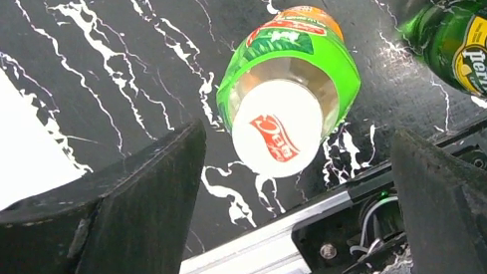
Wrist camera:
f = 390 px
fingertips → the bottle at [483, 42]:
0.125 meters.
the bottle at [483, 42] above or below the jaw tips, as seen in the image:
Above.
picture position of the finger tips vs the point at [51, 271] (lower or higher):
Higher.
